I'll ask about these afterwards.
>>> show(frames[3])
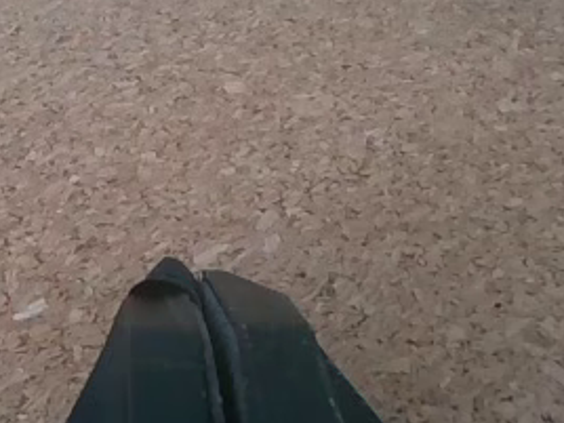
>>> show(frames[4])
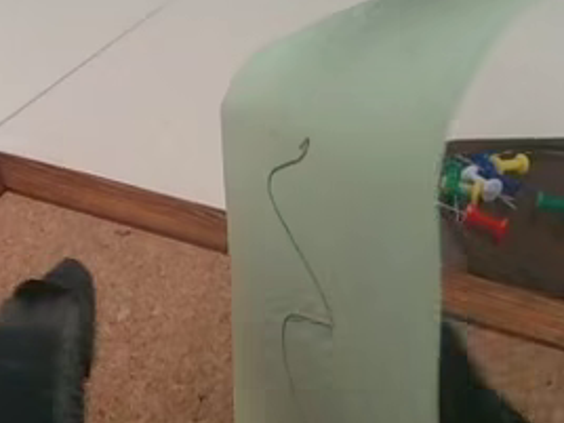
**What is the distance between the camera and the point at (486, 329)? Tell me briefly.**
Somewhere near 229 mm.

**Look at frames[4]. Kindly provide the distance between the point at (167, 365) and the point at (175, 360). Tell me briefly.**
Approximately 3 mm.

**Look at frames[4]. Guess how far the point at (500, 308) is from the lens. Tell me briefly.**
Roughly 234 mm from the viewpoint.

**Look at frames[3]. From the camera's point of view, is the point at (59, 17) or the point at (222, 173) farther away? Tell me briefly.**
The point at (59, 17) is farther.

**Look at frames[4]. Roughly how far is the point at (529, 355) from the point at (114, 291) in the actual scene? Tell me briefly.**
roughly 108 mm

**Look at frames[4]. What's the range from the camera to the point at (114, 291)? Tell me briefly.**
Roughly 227 mm.

